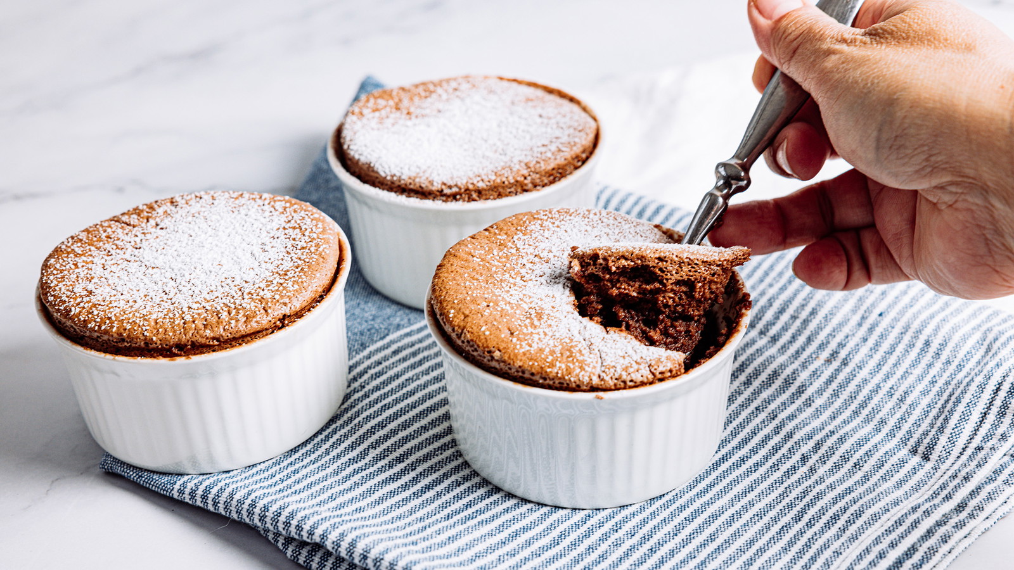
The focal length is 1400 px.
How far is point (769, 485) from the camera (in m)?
0.42
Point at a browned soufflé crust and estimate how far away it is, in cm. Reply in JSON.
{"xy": [191, 274], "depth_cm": 43.0}
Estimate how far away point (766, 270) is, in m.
0.51
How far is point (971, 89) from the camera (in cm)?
38.3
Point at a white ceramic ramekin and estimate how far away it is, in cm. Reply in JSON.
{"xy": [587, 430], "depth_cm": 39.6}
